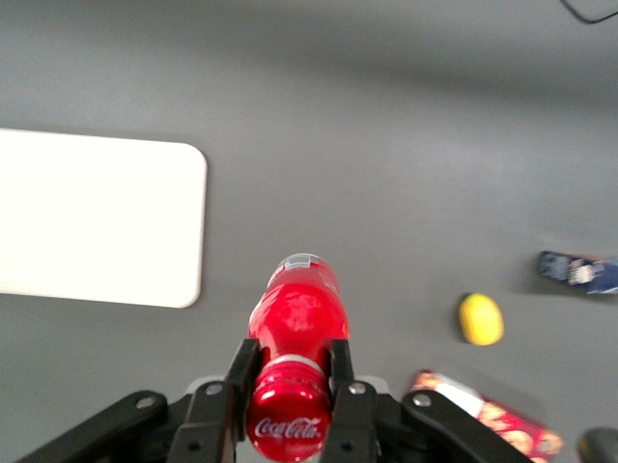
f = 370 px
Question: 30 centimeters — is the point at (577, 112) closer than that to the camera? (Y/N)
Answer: N

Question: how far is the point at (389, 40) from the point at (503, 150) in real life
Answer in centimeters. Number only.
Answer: 25.5

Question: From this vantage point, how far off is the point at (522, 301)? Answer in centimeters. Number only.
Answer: 61.1

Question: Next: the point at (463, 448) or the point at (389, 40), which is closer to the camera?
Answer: point at (463, 448)

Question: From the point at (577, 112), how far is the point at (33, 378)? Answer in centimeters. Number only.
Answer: 100.4

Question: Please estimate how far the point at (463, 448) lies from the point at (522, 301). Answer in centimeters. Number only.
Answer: 61.7

